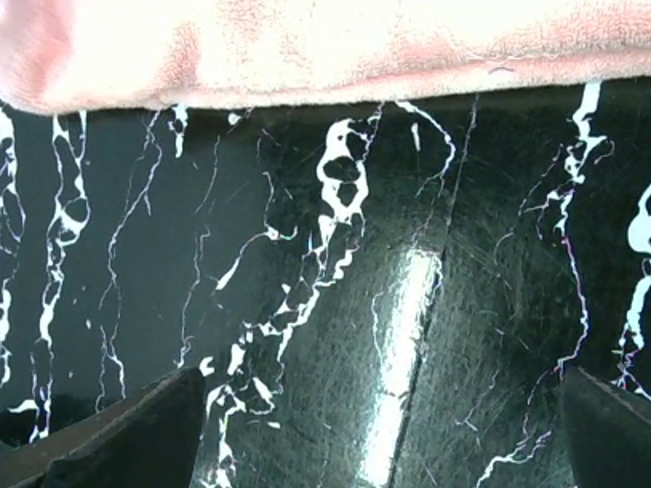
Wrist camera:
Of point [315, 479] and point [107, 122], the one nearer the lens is point [315, 479].
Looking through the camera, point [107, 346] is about 0.329 meters away.
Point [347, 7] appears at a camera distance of 0.245 meters.
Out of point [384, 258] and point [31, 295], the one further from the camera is point [31, 295].
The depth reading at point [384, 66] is 0.237 meters.
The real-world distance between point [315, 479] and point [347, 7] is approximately 0.194 meters.
